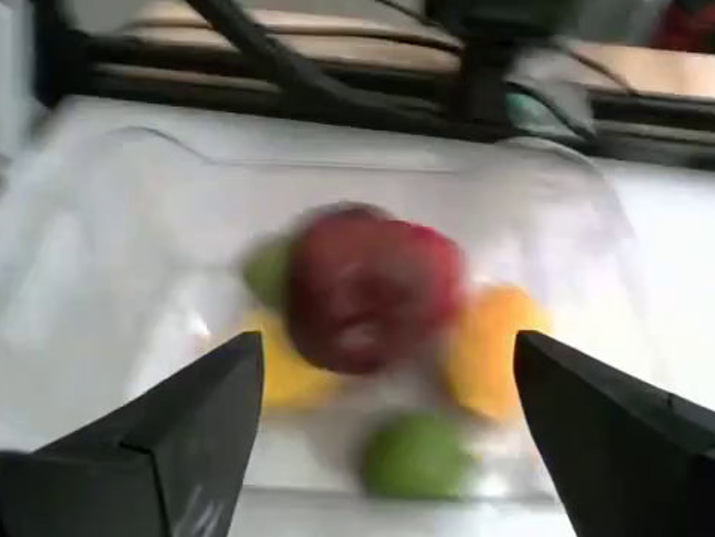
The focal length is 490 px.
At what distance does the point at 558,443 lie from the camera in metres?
0.089

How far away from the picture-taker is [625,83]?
0.384 meters

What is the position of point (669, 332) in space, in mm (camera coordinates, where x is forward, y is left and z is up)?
(278, -176, -36)

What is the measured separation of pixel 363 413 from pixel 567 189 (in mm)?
215

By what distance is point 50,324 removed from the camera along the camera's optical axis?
0.281 meters

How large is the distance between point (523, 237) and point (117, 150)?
30.8 cm

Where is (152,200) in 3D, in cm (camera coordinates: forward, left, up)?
(34.1, 14.6, 4.8)

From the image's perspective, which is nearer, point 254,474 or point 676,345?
point 254,474

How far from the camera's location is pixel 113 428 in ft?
0.208

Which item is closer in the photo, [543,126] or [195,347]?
[195,347]

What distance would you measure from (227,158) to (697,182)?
339 mm

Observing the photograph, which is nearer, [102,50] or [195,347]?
[195,347]

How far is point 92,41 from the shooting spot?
39.6cm

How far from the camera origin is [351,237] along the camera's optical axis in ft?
0.754

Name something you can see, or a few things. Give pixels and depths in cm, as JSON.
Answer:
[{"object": "dark red round fruit", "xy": [369, 291], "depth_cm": 22.0}]

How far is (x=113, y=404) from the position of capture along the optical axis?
25.2 cm

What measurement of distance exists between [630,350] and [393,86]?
24.6cm

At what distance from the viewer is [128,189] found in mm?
347
